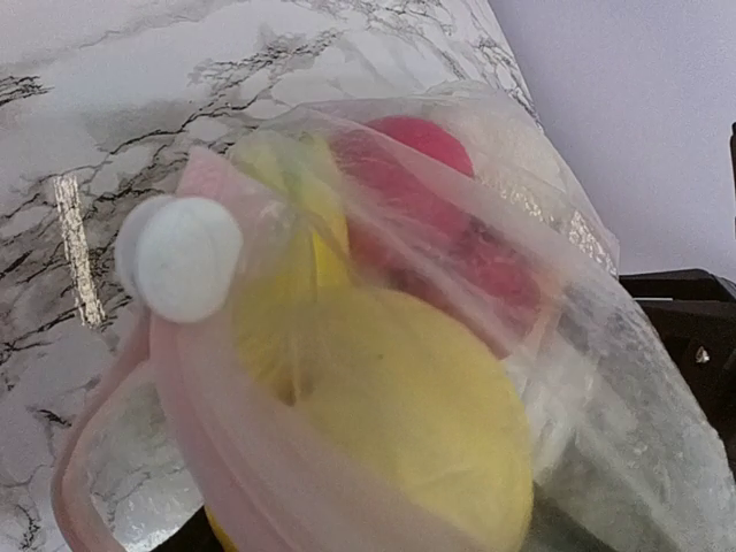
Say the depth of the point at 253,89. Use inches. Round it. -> 7
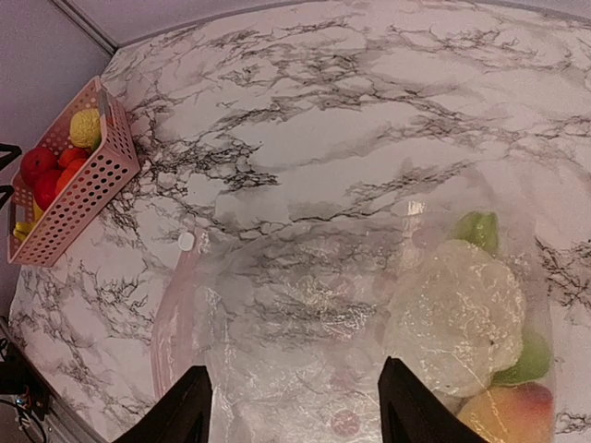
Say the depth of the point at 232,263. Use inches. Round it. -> 13
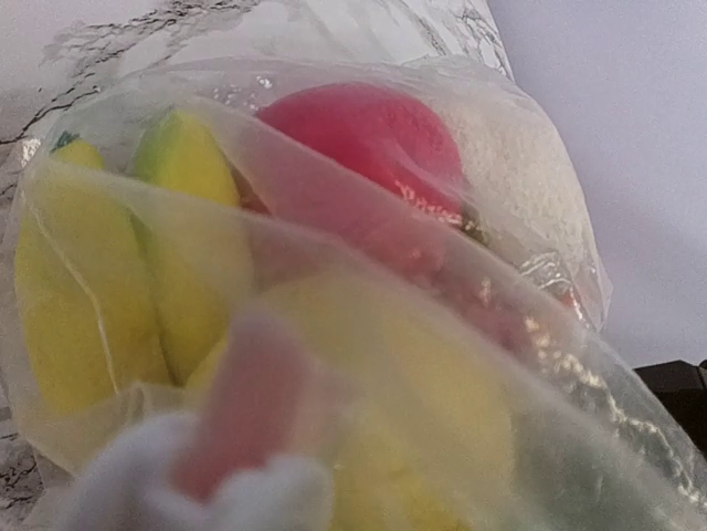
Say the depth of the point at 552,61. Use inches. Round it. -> 16
